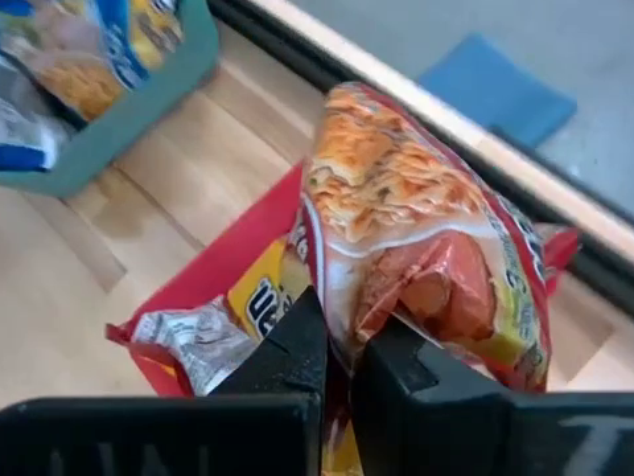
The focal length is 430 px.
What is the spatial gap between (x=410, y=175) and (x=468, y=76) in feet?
4.023

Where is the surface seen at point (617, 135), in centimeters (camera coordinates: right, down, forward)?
(75.3, -25.7, 109.9)

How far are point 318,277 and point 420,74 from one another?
124.5cm

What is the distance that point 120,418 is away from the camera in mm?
34

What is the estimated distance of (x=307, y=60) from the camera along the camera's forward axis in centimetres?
31.1

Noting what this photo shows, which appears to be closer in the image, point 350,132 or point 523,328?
point 523,328

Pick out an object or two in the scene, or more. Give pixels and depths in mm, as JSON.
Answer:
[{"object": "red Maruchan noodle packet", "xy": [422, 251], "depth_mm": 86}]

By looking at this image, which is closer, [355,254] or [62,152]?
[355,254]

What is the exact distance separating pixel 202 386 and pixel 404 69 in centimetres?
121.5

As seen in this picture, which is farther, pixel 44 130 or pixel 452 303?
pixel 44 130

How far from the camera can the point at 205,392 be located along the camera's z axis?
185 millimetres

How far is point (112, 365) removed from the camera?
28.9cm

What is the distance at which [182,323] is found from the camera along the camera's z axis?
0.668ft

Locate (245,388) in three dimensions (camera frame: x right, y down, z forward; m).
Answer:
(-0.010, 0.021, 0.060)

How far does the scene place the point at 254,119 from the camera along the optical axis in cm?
31.5

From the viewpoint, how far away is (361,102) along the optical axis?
127mm

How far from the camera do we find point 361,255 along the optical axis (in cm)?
8.9

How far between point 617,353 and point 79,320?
34.1 cm
